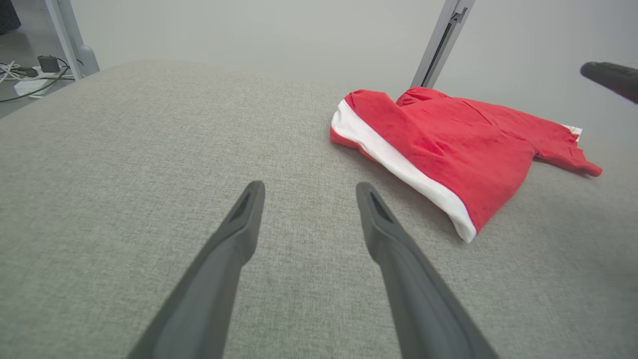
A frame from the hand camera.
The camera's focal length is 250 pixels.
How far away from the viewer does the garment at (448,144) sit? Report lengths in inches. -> 8.6 in.
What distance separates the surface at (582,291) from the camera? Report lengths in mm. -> 167 mm.
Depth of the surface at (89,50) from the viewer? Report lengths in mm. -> 712 mm.
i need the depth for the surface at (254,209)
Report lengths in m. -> 0.091 m.
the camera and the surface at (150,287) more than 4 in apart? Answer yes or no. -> Yes.
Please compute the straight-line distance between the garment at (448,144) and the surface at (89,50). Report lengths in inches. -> 39.7 in.
